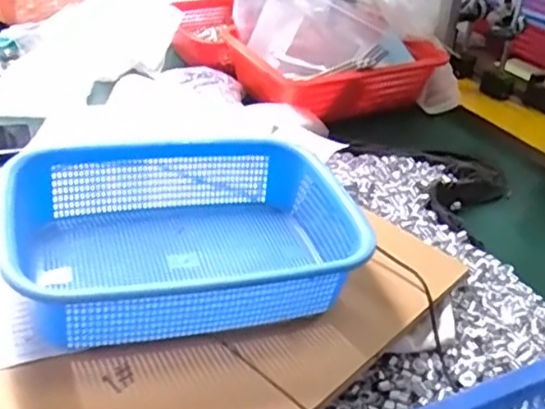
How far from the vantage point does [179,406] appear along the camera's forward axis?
0.450m

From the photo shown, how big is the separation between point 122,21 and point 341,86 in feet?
1.681

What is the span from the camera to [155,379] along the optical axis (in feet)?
1.522

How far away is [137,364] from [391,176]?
1.471ft

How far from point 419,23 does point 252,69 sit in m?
0.285

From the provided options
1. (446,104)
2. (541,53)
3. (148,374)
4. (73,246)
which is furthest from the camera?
(541,53)

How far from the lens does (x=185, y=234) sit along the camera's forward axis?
1.956 feet

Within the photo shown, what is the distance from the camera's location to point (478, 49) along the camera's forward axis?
1072 mm

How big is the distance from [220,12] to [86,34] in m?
0.263

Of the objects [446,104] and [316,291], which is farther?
[446,104]

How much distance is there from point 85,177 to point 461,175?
48.5 cm

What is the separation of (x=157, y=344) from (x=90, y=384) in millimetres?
58

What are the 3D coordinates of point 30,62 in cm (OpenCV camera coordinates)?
(-37.8, -22.1, 99.0)

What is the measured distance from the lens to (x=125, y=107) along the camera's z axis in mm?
833

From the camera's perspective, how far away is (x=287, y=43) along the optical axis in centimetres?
91.5

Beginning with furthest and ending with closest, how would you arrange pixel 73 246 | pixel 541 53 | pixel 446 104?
pixel 541 53 → pixel 446 104 → pixel 73 246

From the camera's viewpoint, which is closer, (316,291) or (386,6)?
(316,291)

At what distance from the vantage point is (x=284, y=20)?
35.58 inches

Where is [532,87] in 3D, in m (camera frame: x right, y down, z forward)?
(0.414, -0.187, 0.997)

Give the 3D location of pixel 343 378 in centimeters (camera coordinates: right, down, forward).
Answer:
(5.5, 13.5, 48.7)

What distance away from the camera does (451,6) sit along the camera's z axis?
970 millimetres

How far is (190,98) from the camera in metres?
0.854

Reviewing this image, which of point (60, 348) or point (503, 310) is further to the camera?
point (503, 310)
